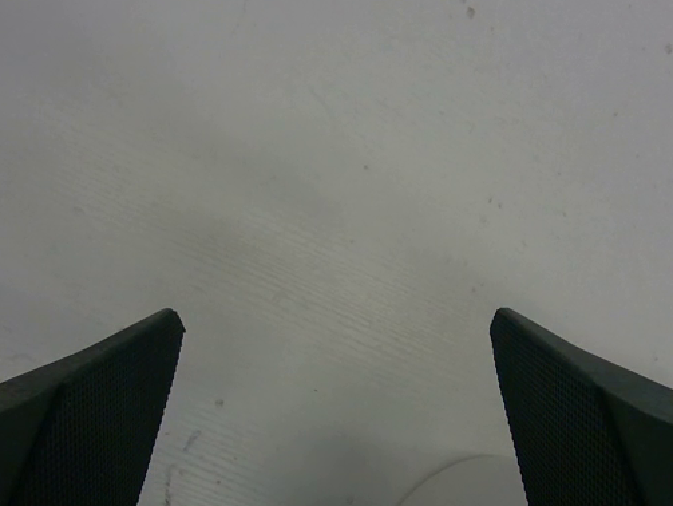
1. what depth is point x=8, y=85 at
9.9 inches
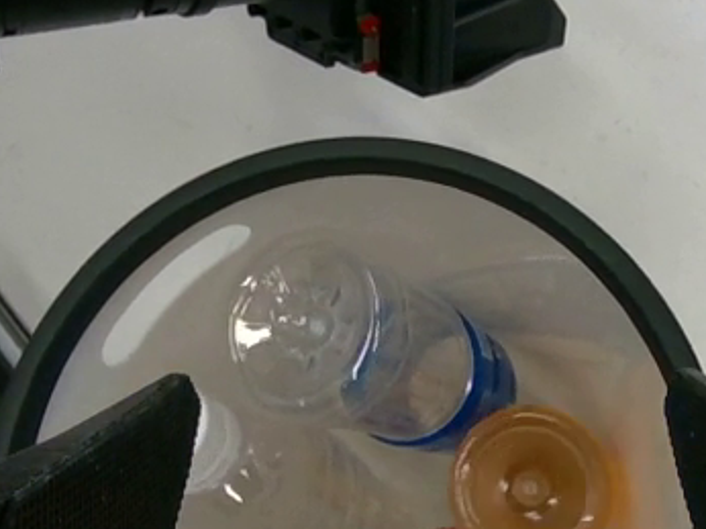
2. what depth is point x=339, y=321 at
10.0 inches
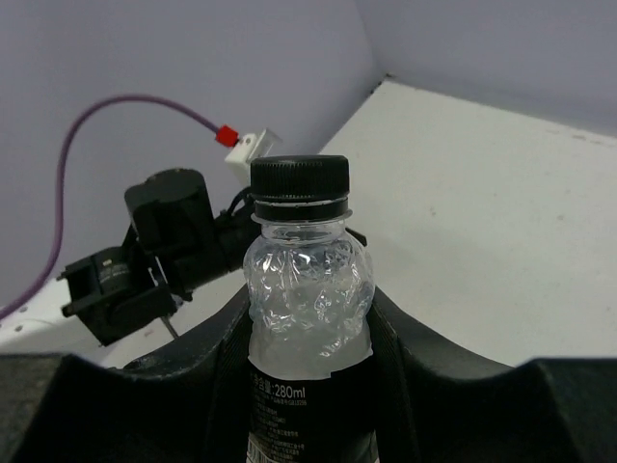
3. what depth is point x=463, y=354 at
3.0 inches
